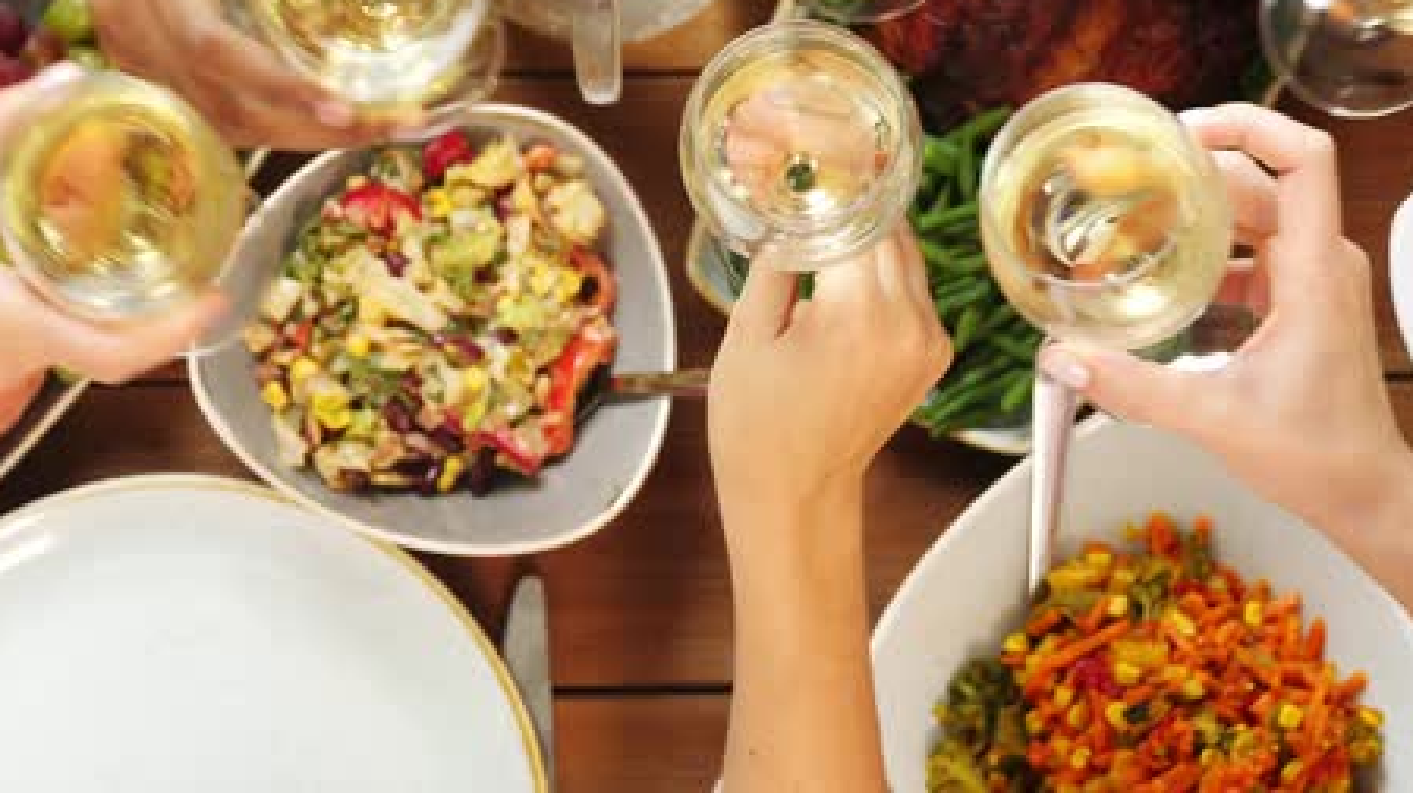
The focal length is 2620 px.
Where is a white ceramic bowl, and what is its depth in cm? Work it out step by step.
Pixel: (511, 501)
Edges: (190, 363), (662, 369)
Size in the image = sqrt((662 - 190)^2 + (369 - 363)^2) = 472 px
Actual size: about 17.5 cm
Distance from the camera = focal length * actual size / size in the image = 2620 * 17.5 / 472 = 97.1 cm
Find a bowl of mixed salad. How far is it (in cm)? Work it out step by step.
Pixel: (448, 338)
Edges: (209, 420), (662, 262)
Size in the image = sqrt((662 - 209)^2 + (420 - 262)^2) = 480 px
Actual size: about 17.8 cm
Distance from the camera = focal length * actual size / size in the image = 2620 * 17.8 / 480 = 97.2 cm
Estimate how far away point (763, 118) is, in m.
0.881
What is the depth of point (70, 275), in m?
0.825
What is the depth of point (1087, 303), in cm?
83.8
